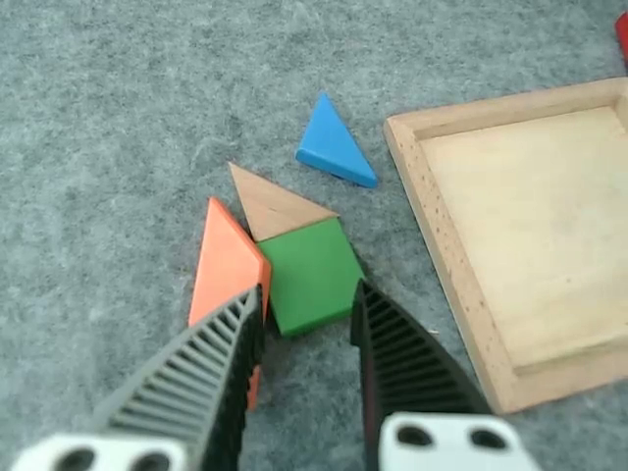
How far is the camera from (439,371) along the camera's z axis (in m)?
0.099

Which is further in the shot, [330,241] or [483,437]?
[330,241]

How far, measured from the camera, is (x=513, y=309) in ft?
0.546

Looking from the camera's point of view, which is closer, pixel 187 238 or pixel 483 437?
pixel 483 437

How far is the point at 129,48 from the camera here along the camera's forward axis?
0.647 ft

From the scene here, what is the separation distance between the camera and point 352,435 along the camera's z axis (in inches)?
5.90

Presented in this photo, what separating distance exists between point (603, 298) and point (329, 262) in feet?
0.350

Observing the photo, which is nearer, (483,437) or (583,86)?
(483,437)

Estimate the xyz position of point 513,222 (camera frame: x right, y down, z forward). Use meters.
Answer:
(0.083, -0.004, 0.179)

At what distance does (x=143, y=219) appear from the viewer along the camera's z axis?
0.564 feet

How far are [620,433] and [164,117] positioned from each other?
208 mm

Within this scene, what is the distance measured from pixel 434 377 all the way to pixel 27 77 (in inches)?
7.65

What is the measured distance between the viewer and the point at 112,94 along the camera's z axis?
19.0cm

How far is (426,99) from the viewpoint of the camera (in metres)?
0.196

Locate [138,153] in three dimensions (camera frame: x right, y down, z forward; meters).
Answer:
(-0.067, -0.032, 0.182)

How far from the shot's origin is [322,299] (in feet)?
0.501

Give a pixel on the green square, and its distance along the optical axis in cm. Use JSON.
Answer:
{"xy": [309, 259], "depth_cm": 15.7}

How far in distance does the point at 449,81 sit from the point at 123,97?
142 mm
